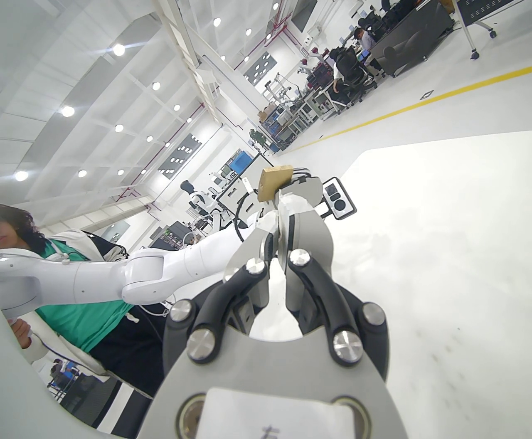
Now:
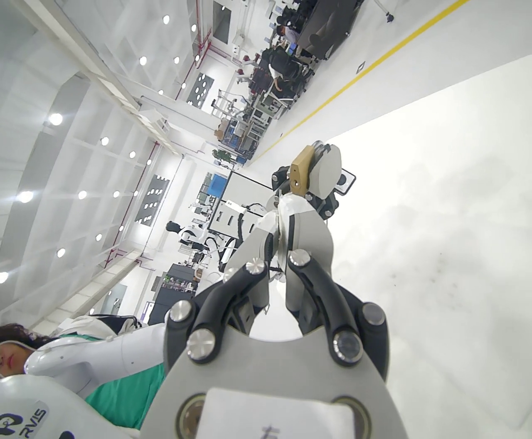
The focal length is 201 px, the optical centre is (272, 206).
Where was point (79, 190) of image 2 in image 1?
[118, 123]
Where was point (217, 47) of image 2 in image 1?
[291, 32]
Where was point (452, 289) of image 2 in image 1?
[458, 376]
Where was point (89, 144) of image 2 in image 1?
[141, 84]
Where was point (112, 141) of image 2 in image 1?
[163, 88]
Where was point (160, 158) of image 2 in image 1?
[201, 120]
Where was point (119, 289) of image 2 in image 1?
[122, 226]
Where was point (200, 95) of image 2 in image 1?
[259, 74]
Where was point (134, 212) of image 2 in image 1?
[160, 161]
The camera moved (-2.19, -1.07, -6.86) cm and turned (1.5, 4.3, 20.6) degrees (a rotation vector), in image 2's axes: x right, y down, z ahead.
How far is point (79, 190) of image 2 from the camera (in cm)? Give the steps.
In image 1: (118, 123)
Lens distortion: too large to triangulate
Depth by eye ≈ 384.2 cm
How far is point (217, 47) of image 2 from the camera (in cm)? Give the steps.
In image 1: (291, 32)
Lens distortion: small
Without the rotation = (291, 32) rotated by (-1.5, -4.3, -20.6) degrees = (215, 47)
Shift in x = 215 - 217 = -2 px, too small to triangulate
Depth by eye ≈ 618.7 cm
